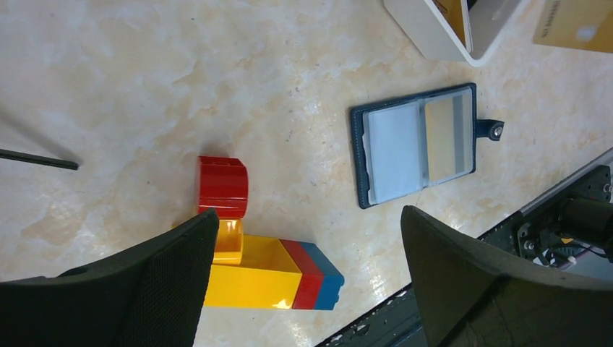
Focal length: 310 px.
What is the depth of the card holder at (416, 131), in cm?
34.4
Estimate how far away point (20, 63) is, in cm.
19.9
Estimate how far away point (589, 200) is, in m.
0.42
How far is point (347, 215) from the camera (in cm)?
32.2
